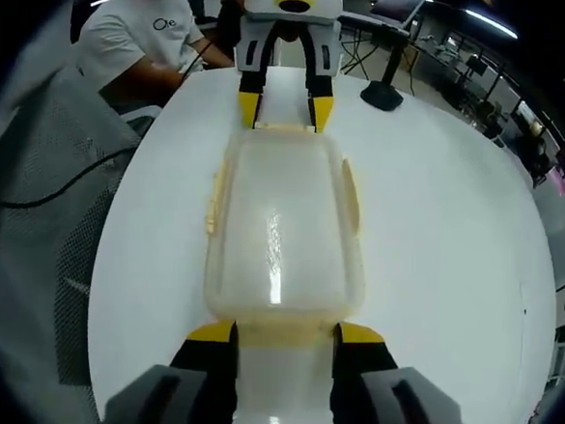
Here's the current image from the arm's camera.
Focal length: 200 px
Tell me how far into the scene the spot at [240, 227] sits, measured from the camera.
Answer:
Approximately 151 millimetres.
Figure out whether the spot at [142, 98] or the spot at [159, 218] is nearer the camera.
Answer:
The spot at [159, 218], it seems.
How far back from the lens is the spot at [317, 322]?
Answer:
I'd estimate 115 millimetres.
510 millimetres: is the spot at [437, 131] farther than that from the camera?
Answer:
no
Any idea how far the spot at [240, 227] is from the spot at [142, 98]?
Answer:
Looks like 555 millimetres.
